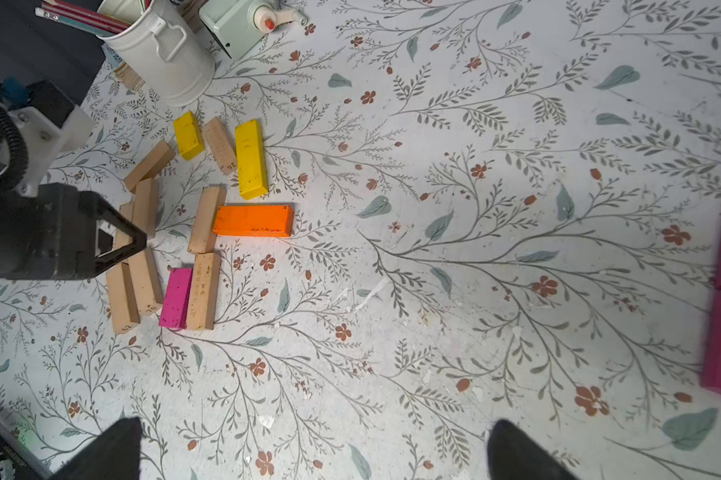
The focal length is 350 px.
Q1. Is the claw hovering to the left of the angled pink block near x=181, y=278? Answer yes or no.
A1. no

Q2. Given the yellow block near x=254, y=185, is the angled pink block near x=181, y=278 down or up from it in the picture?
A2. down

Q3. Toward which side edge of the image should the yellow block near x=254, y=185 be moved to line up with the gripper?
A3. right

